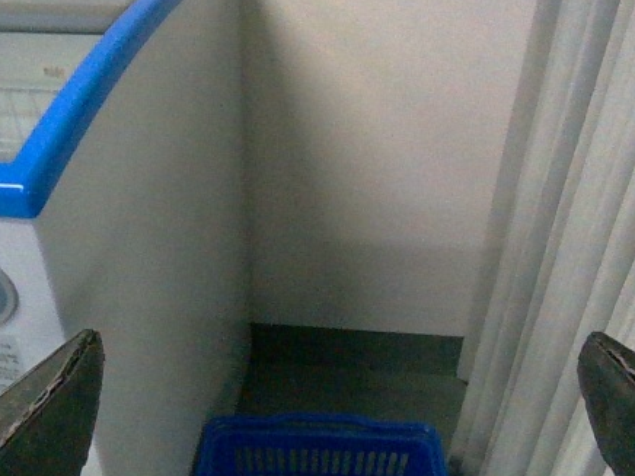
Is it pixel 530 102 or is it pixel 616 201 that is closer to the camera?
pixel 616 201

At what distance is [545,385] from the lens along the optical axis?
0.64 m

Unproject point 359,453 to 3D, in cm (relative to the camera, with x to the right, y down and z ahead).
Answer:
(5.6, 29.6, 80.8)

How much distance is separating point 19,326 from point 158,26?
283mm

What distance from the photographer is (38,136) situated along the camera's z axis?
0.36m

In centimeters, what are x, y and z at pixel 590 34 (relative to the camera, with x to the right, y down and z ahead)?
(25.0, -18.8, 53.6)

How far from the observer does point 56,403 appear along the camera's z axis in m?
0.08

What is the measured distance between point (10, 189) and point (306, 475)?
25.53 inches

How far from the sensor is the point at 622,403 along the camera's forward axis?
9.0 centimetres

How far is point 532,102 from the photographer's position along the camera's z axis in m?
0.78

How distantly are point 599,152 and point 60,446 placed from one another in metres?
0.54

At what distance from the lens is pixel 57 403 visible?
0.265 feet

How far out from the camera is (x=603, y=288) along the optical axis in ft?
1.71

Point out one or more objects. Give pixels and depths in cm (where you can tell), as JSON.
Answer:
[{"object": "dark floor", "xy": [347, 369]}, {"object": "pale curtain", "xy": [609, 201], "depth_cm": 50.4}]

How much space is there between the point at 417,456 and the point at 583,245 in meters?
0.39

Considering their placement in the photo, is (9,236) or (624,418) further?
(9,236)

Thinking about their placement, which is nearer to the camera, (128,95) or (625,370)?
(625,370)

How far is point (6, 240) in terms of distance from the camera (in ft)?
1.12
